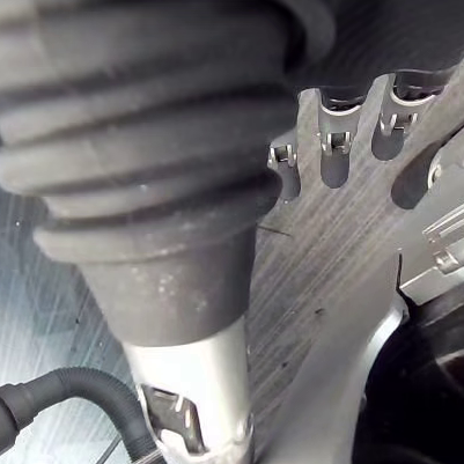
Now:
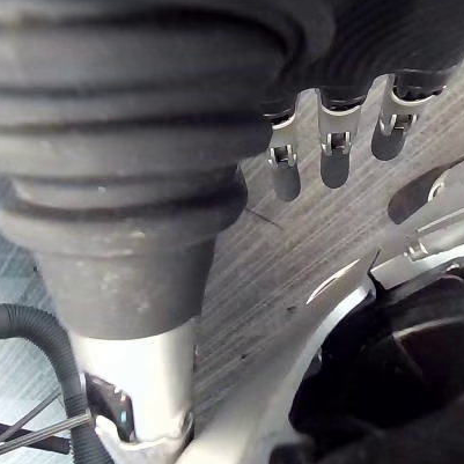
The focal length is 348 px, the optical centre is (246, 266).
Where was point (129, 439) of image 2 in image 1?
moved
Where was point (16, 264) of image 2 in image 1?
[60, 319]
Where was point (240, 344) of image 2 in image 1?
[278, 353]
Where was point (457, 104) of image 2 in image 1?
hidden
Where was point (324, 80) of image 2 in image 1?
on the gripper
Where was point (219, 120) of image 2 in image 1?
on the gripper
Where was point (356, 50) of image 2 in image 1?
on the gripper
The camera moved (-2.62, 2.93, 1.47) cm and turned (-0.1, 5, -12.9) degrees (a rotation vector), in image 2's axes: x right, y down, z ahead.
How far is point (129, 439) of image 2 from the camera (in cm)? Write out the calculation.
Match in image 1: it moved, so can't triangulate
Estimated depth ~ 6.5 cm
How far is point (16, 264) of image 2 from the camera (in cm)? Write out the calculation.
Match in image 1: (60, 319)
Lens distortion: small
Corrected for the turn = (60, 319) rotated by (0.1, -5, 12.9) degrees = (12, 273)
Shift in y = 273 - 264 = 9 px, too small to triangulate
Estimated depth ~ 105.0 cm
